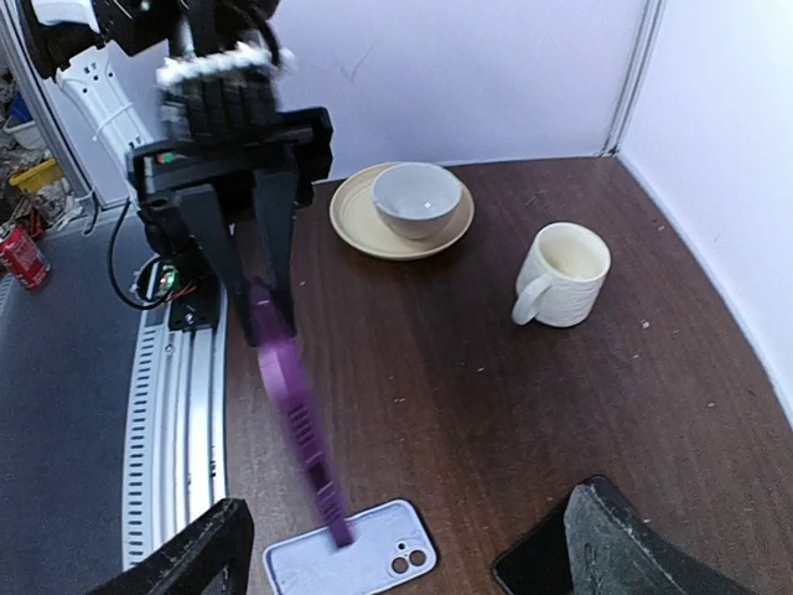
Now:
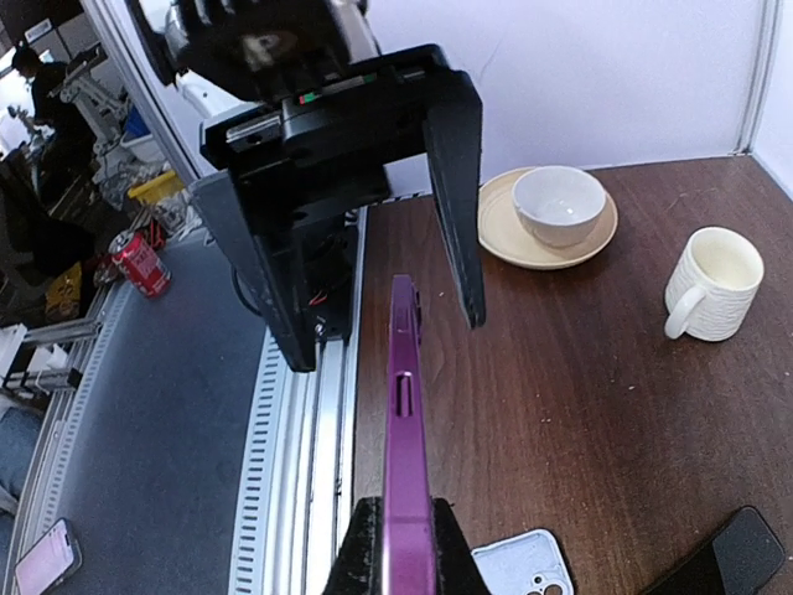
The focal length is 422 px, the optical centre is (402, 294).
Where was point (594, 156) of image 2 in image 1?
[460, 152]
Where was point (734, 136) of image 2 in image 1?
[601, 138]
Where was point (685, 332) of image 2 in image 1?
[534, 319]
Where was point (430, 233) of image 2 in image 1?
[295, 225]
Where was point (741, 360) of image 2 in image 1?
[590, 343]
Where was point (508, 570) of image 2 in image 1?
[373, 538]
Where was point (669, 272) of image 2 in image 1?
[521, 262]
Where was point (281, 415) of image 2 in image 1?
[157, 403]
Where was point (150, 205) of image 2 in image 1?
[31, 194]
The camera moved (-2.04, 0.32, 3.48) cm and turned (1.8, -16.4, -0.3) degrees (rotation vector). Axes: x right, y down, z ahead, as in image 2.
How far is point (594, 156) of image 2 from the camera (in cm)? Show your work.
Match in image 1: (460, 152)
Lens distortion: too large to triangulate
Depth by eye ≈ 65.1 cm
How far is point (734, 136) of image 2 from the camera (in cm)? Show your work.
Match in image 1: (601, 138)
Lens distortion: too large to triangulate
Depth by eye ≈ 59.0 cm
